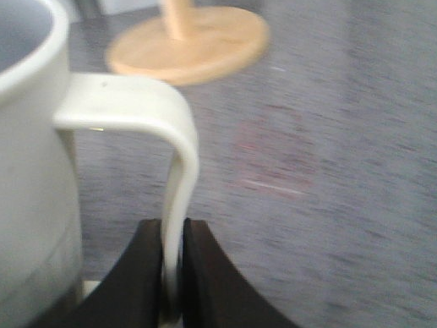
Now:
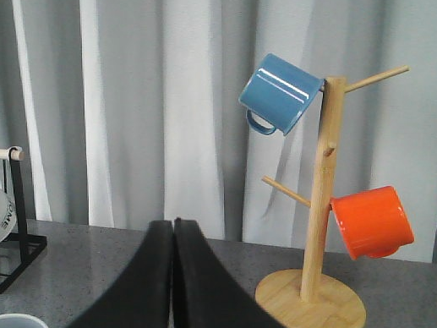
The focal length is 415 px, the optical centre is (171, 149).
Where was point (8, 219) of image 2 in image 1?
out of view
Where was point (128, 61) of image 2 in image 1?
out of view
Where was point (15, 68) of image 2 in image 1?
out of view
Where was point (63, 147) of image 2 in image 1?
out of view
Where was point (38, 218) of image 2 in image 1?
out of view
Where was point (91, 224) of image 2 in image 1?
out of view
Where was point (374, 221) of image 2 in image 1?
out of view
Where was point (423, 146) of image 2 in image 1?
out of view
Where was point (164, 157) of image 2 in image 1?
out of view
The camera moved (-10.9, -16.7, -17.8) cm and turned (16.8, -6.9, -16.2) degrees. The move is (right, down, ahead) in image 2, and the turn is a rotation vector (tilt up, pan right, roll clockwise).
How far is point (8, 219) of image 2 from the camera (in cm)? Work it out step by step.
Match in image 1: out of view, so can't triangulate
Depth by eye ≈ 56.2 cm
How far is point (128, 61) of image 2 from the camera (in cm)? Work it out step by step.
Match in image 1: out of view, so can't triangulate
Depth by eye ≈ 65.6 cm
